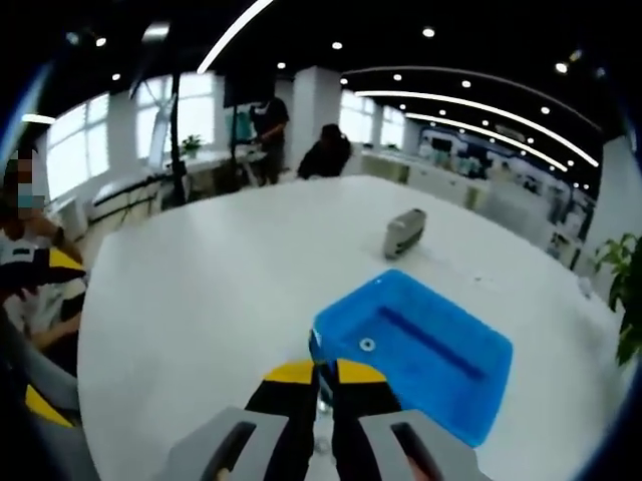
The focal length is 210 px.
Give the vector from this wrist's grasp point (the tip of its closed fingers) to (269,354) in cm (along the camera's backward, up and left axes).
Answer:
(-6.1, -3.4, 5.6)

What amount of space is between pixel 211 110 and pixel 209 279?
417.9 cm

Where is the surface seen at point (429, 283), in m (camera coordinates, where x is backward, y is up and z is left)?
(-0.301, -0.043, -0.166)

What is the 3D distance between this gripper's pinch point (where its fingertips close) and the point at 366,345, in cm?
8.9

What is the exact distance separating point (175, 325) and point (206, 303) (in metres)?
0.051

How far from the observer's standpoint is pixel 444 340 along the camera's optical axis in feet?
0.638

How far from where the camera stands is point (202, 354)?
171 mm

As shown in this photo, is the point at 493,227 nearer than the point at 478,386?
No

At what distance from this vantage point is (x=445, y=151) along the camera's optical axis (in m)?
3.910

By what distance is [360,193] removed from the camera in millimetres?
707

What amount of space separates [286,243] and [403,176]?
3575 millimetres

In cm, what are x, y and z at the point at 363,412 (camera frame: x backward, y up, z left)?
(-5.6, -5.2, -1.3)

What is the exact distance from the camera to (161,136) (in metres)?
0.420

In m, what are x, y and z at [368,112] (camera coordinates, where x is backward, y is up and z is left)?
(-4.502, 3.702, -1.170)

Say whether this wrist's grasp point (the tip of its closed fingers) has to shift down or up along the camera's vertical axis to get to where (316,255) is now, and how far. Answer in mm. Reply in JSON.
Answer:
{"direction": "up", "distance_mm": 63}

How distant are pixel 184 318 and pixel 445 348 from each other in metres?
0.302

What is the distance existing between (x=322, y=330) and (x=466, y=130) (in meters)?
5.775

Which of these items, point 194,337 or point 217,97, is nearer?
point 194,337

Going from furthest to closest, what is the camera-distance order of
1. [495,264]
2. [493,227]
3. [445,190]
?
[445,190]
[493,227]
[495,264]

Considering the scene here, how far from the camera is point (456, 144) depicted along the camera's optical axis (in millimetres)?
3787

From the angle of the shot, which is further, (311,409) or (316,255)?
(316,255)

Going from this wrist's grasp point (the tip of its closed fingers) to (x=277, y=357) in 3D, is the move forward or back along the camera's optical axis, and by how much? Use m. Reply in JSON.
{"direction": "forward", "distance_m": 0.059}

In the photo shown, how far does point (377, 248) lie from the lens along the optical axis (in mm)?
383

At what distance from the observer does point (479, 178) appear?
3.567 m

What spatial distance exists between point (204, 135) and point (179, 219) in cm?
380.1

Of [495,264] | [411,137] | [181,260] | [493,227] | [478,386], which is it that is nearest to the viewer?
[478,386]

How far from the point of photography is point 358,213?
20.84 inches
